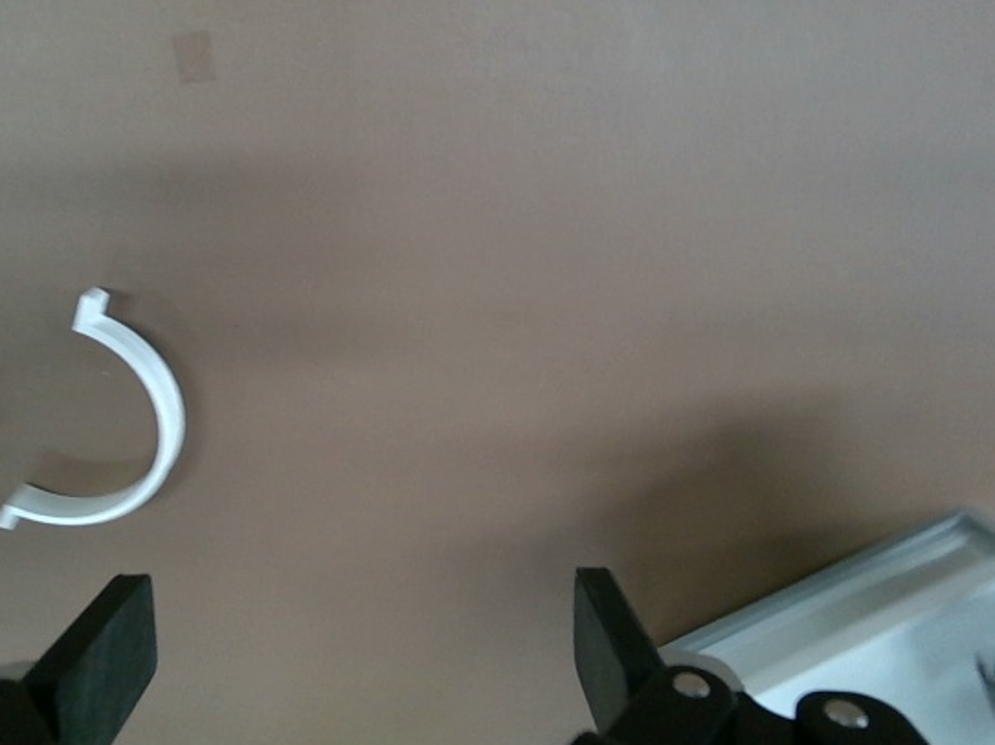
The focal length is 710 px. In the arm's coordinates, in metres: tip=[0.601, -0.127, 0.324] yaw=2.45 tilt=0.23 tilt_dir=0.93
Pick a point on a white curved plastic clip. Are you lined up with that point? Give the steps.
White curved plastic clip: at (33, 503)
Going straight down, the gripper lands at: (390, 258)
Error right in the picture ≈ -0.265 m
Error up in the picture ≈ -0.174 m
Picture right, in the arm's axes = (cos(yaw), sin(yaw)) = (cos(2.45), sin(2.45)) = (-0.770, 0.638)
Picture up, in the arm's axes = (-sin(yaw), cos(yaw)) = (-0.638, -0.770)
Move = error right · picture right + error up · picture up = -0.265 · (-0.770, 0.638) + (-0.174) · (-0.638, -0.770) = (0.315, -0.035) m
Target = tip + move = (0.601, -0.127) + (0.315, -0.035) = (0.916, -0.162) m
Distance to move = √(0.315² + (-0.035)²) = 0.317 m
Lined up (within 0.02 m)? 0.317 ≥ 0.02, so no
